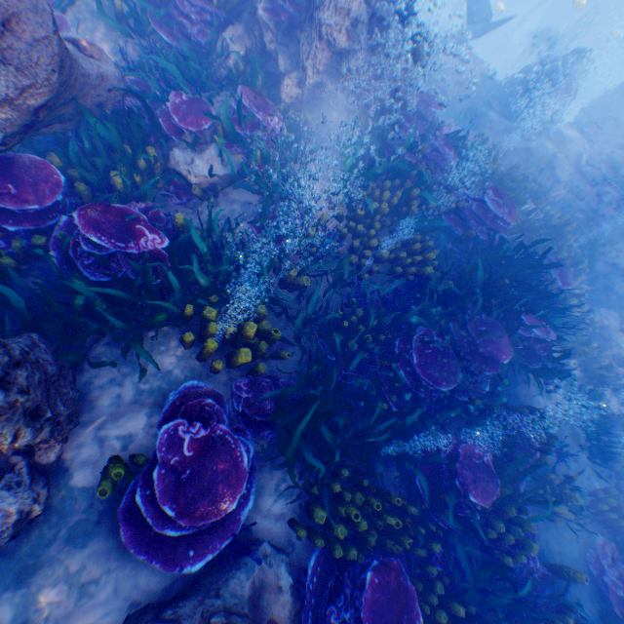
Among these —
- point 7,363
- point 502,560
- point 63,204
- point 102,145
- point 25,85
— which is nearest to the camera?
point 7,363

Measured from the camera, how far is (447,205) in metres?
6.42

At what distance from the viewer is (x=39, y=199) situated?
160 inches

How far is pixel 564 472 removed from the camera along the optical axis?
24.1ft

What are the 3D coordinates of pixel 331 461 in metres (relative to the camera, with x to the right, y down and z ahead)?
(0.26, 1.98, 4.13)

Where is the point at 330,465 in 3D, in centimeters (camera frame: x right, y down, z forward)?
(25, 209, 424)

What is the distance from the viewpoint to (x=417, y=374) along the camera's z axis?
16.7 feet

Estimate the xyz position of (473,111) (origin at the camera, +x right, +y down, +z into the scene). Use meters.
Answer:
(7.45, -9.25, 14.41)

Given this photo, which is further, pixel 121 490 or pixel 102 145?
pixel 102 145

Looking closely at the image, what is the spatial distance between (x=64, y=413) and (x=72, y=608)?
193 centimetres

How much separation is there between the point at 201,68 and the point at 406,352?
6.88 meters

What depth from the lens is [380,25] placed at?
5.68 m

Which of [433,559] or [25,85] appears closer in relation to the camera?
[25,85]

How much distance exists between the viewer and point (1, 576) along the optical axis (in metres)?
2.88

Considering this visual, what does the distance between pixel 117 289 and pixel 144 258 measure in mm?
612

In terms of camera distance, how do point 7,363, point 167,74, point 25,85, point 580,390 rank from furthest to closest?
point 580,390 > point 167,74 > point 25,85 > point 7,363

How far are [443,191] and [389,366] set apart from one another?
12.3 ft

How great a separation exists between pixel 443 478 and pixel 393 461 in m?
0.78

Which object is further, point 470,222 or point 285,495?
point 470,222

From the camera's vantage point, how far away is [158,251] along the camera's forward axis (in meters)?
4.19

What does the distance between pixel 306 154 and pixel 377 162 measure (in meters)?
1.60

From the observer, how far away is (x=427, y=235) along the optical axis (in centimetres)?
654

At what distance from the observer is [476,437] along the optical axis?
5.97m
